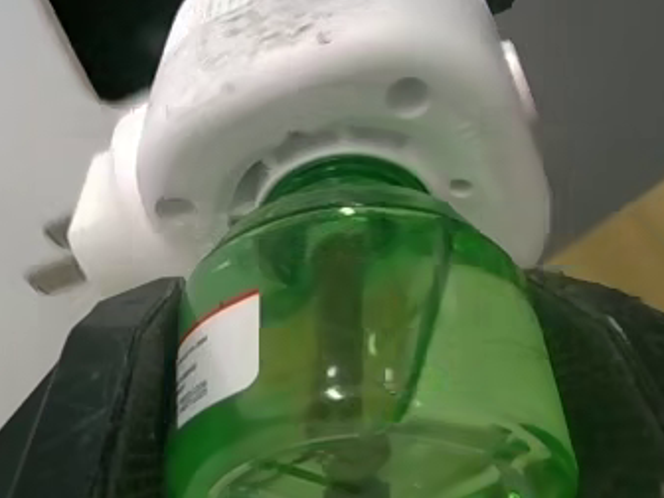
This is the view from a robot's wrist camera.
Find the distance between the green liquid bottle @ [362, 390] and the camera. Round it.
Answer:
About 7 cm
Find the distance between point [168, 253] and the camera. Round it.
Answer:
About 12 cm
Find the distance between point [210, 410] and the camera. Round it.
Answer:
About 7 cm
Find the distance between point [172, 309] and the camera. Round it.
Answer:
About 8 cm
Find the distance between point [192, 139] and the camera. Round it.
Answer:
About 10 cm
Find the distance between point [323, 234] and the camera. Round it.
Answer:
About 8 cm
